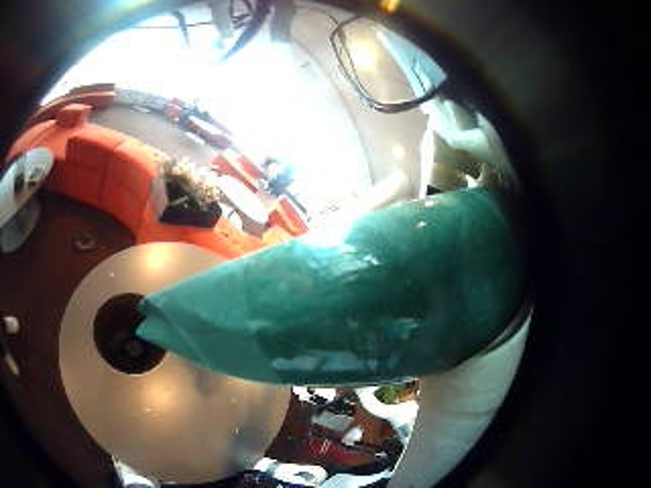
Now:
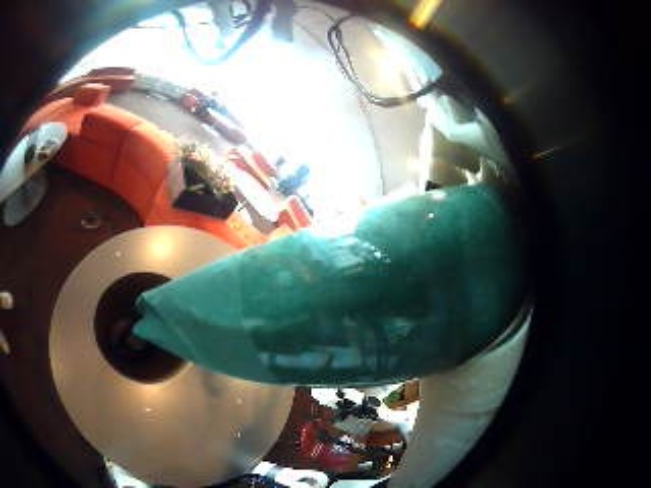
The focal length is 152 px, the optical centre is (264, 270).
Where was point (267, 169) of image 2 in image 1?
[254, 171]
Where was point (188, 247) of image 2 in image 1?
[175, 260]
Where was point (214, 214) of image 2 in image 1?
[201, 225]
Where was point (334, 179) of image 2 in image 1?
[323, 175]
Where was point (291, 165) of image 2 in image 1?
[280, 164]
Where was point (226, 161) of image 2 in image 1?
[210, 171]
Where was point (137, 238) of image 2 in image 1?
[129, 257]
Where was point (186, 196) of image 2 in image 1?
[170, 211]
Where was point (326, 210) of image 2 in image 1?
[317, 206]
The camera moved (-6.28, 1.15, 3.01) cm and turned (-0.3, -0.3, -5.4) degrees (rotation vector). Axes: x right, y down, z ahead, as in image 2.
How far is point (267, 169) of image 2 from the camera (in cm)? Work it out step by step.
In image 1: (254, 171)
Lens distortion: too large to triangulate
Depth ~ 315.1 cm
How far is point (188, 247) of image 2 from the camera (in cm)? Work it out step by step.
In image 1: (175, 260)
Lens distortion: too large to triangulate
Depth ~ 49.4 cm
